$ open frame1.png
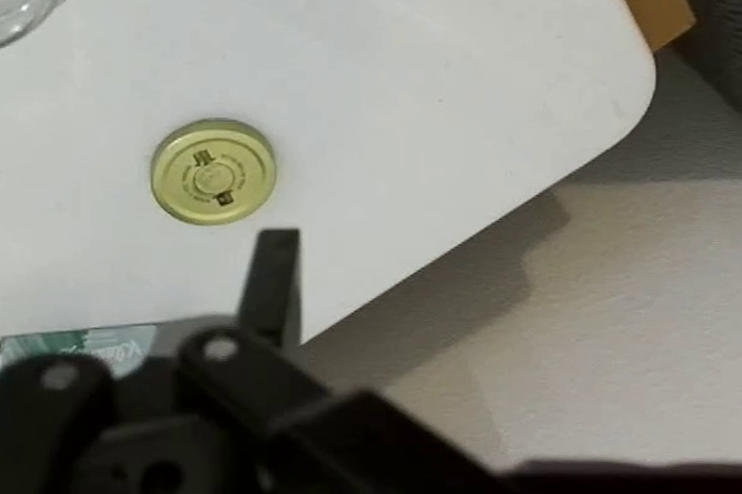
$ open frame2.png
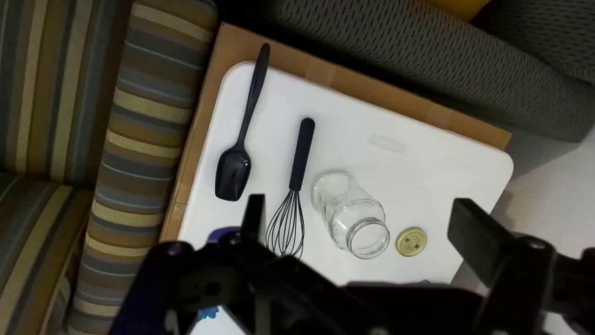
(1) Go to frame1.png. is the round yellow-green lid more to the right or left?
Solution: left
